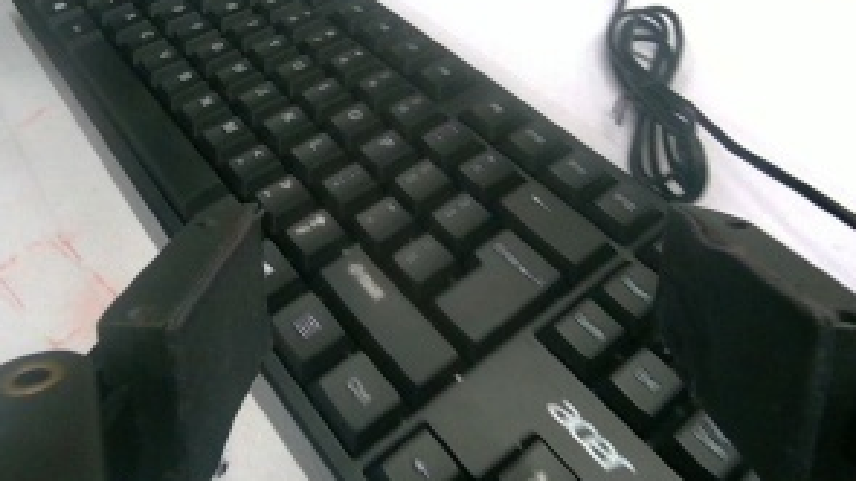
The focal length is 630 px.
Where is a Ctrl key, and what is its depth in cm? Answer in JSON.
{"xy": [358, 398], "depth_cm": 15.6}
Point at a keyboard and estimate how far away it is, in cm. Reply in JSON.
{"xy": [515, 438], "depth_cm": 15.2}
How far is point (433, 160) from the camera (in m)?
0.212
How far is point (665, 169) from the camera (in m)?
0.228
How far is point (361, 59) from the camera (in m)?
0.244
